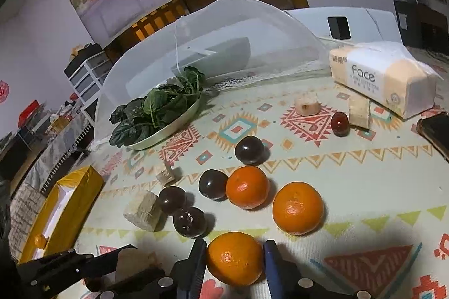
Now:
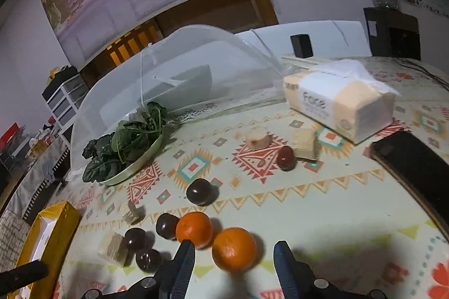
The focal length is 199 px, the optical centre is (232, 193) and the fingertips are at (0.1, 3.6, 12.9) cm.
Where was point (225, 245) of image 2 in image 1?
[292, 200]
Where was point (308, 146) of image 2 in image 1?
[364, 113]
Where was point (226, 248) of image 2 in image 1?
[292, 203]
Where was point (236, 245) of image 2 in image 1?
[304, 201]
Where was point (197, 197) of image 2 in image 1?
[247, 154]
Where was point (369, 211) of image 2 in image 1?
[423, 182]
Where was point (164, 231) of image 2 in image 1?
[209, 189]
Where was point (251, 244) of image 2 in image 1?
[318, 202]
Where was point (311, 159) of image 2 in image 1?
[365, 128]
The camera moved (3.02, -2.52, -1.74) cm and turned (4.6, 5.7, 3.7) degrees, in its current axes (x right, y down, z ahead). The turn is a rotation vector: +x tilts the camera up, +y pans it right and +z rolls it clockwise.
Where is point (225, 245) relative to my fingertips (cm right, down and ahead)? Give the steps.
Same point in image 1: (292, 200)
Lens distortion: small
Corrected for the turn = (292, 200) rotated by (-4.6, -5.7, -3.7) degrees = (272, 213)
Disparity in x = 272 - 225 = 47 px
Pixels from centre = 272 - 232 = 40 px
Depth = (focal length * move right - pixels from centre * move ahead) / disparity = (199 * 3.02 - 40 * (-1.74)) / 47 = (600.98 - (-69.6)) / 47 = 670.58 / 47 = 14.3 cm
Right of the camera = (x - centre x) * depth / focal length = (225 - 232) * 14.3 / 199 = -0.5 cm
Down from the camera = (y - centre y) * depth / focal length = (245 - 193) * 14.3 / 199 = 3.7 cm
Offset = (right, down, depth) - fingertips = (-0.5, 3.7, 14.3) - (0.1, 3.6, 12.9) = (-0.6, 0.1, 1.4) cm
Would the fingertips close on that exact spot? maybe
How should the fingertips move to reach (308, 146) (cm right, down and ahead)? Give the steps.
Same point in image 1: (364, 113)
Lens distortion: too large to triangulate
Estimated depth ~ 18.3 cm
Right of the camera ~ 7.5 cm
Down from the camera ~ -4.6 cm
Offset = (right, down, depth) - fingertips = (7.5, -4.6, 18.3) - (0.1, 3.6, 12.9) = (7.4, -8.2, 5.4) cm
Would the fingertips close on that exact spot? no
